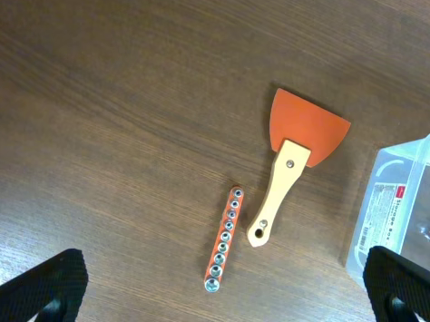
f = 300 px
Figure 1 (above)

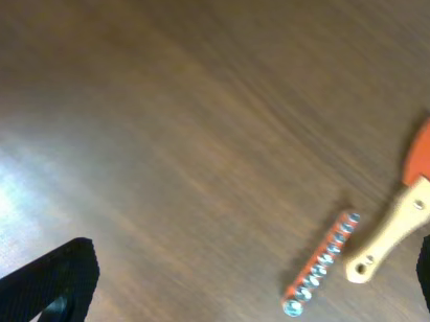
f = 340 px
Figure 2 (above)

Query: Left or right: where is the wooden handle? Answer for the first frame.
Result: Right
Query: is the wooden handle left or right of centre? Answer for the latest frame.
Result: Right
